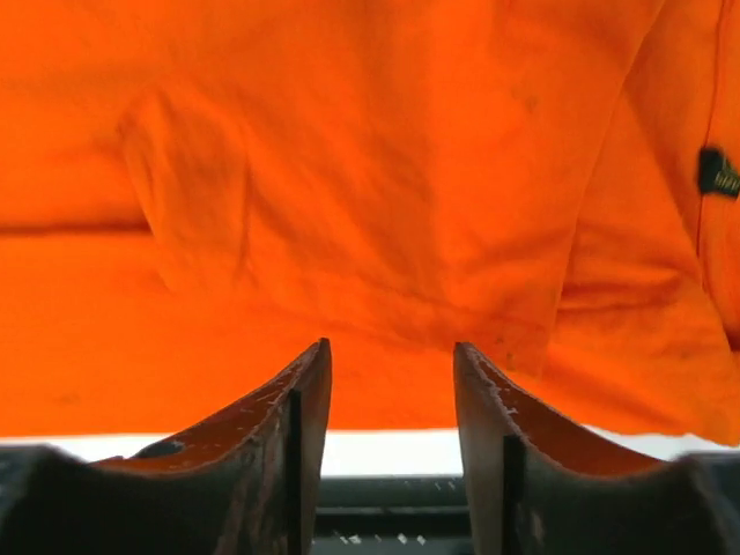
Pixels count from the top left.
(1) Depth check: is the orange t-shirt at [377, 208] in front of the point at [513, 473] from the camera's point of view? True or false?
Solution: False.
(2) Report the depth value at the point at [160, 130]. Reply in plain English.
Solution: The depth is 20.5 cm.
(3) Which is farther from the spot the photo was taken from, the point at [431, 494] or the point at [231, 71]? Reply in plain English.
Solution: The point at [431, 494] is farther.
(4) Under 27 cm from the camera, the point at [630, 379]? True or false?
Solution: True.
